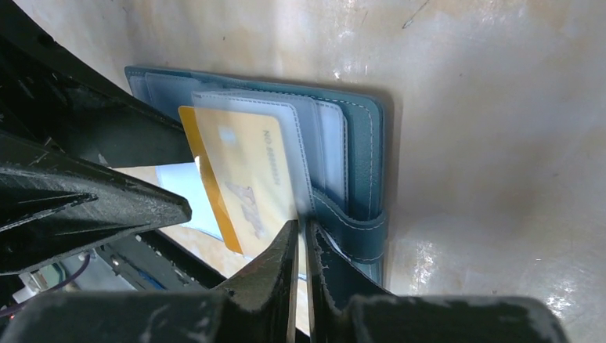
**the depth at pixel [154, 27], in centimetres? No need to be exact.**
Estimated at 17 centimetres.

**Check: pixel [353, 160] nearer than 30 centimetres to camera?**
Yes

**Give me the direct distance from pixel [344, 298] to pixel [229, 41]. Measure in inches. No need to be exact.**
That's roughly 4 inches.

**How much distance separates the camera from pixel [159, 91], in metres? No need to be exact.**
Somewhere near 0.17 metres.

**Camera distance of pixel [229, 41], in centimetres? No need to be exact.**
The depth is 14 centimetres.

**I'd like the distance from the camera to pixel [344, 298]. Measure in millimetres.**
Roughly 69 millimetres.

